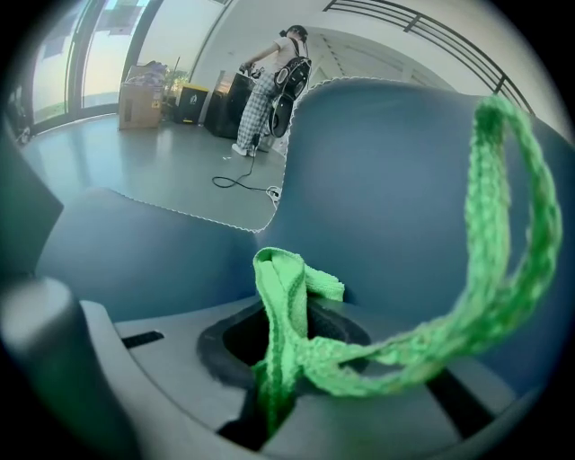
### i need the depth for the point at (207, 212)
Answer in cm.
71

### i need the depth for the point at (213, 147)
Answer in cm.
123

### i need the depth for the point at (167, 175)
Answer in cm.
71

### i need the depth for the point at (238, 139)
Answer in cm.
131

### i need the depth for the point at (234, 138)
Answer in cm.
163

### i need the depth for the point at (262, 190)
Answer in cm.
113

### Checking: how far is the point at (186, 199) from my camera right now? Answer in cm.
69

